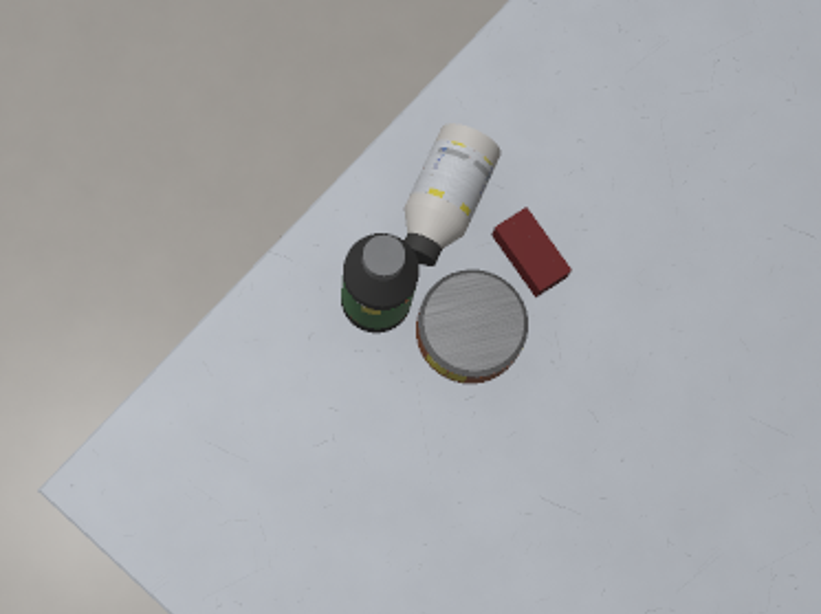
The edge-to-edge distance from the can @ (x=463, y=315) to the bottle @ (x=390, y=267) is 0.007 m.
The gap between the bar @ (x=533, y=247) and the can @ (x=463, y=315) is 0.018 m.
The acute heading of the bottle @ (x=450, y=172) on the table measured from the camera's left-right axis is 66 degrees.
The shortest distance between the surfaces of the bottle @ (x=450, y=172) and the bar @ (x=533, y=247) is 0.019 m.
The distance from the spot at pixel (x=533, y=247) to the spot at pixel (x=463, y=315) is 0.084 m.
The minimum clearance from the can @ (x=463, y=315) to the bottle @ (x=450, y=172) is 0.013 m.
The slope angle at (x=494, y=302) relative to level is 0 degrees.
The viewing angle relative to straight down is 15 degrees.
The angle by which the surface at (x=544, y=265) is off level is 0 degrees.
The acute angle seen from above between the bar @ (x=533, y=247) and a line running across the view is 56 degrees.
